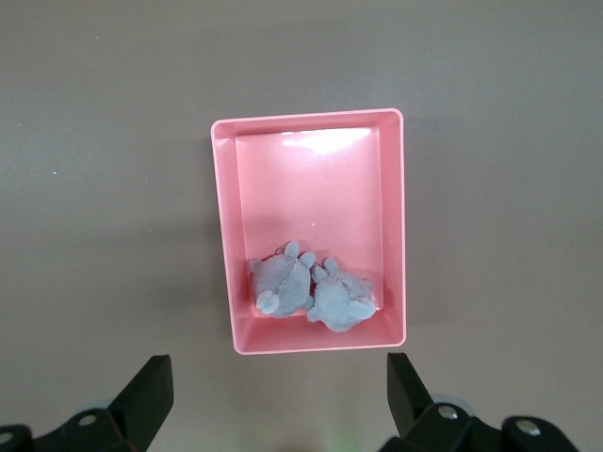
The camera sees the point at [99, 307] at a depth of 60.7 centimeters.
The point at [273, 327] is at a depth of 57.7 centimeters.
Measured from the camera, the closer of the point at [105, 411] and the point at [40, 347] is the point at [105, 411].
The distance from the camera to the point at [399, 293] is 51.0 centimeters.
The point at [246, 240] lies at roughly 58.5 centimeters from the camera.
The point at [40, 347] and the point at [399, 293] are 60.8 centimeters apart.
